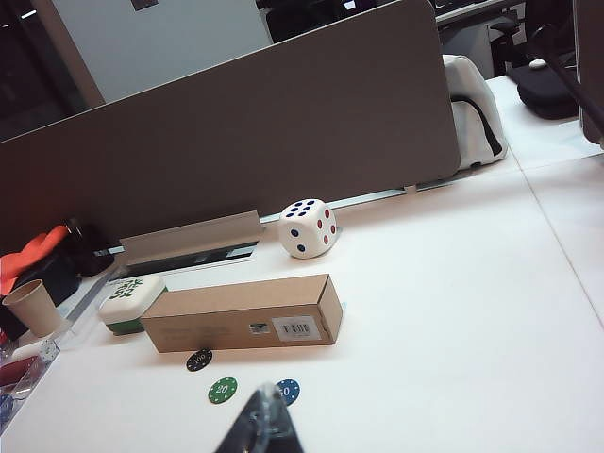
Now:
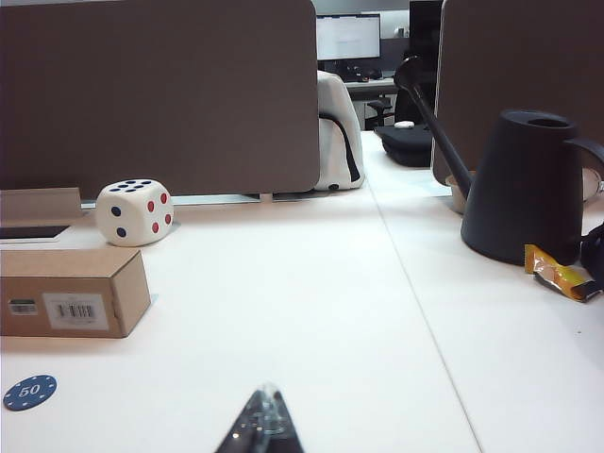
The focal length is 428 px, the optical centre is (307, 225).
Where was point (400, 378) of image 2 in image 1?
[576, 371]
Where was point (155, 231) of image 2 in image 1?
[326, 243]
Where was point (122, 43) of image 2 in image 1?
[268, 88]
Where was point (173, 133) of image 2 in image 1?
[320, 151]
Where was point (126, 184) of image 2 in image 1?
[296, 207]
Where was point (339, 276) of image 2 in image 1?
[500, 270]
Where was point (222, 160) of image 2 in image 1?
[366, 165]
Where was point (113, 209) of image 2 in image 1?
[292, 231]
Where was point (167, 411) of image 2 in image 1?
[385, 405]
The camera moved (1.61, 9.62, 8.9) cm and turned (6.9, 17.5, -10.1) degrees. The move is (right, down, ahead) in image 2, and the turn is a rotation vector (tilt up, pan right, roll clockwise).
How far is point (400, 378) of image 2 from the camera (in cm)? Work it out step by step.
Match in image 1: (576, 371)
Lens distortion: small
Corrected for the turn = (576, 371) rotated by (-6.9, -17.5, 10.1) degrees = (398, 441)
Parallax in y = 441 - 378 = 63 px
Pixels from centre = 441 - 225 = 216 px
Depth = (focal length × move down - pixels from centre × move ahead) / parallax = (428 × 9.62 - 216 × 8.9) / 63 = (4117.36 - 1922.4) / 63 = 2194.96 / 63 = 34.8 cm
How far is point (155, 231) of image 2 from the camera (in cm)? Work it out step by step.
Match in image 1: (326, 243)
Lens distortion: small
Corrected for the turn = (326, 243) rotated by (-6.9, -17.5, 10.1) degrees = (184, 288)
Parallax in y = 288 - 231 = 57 px
Pixels from centre = 288 - 225 = 63 px
Depth = (focal length × move down - pixels from centre × move ahead) / parallax = (428 × 9.62 - 63 × 8.9) / 57 = (4117.36 - 560.7) / 57 = 3556.66 / 57 = 62.4 cm
